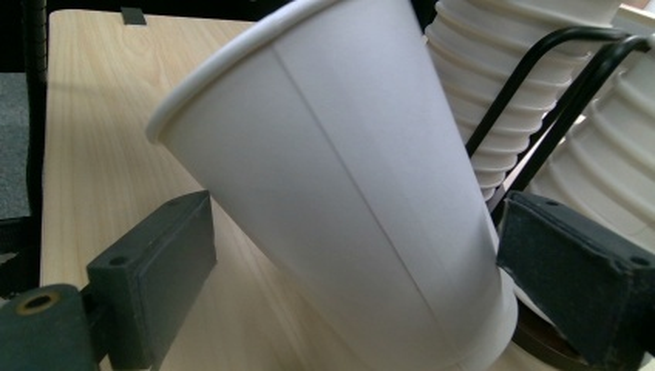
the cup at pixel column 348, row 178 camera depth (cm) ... 6.9
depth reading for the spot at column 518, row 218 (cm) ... 8.3
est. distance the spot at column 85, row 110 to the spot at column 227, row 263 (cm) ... 16.1
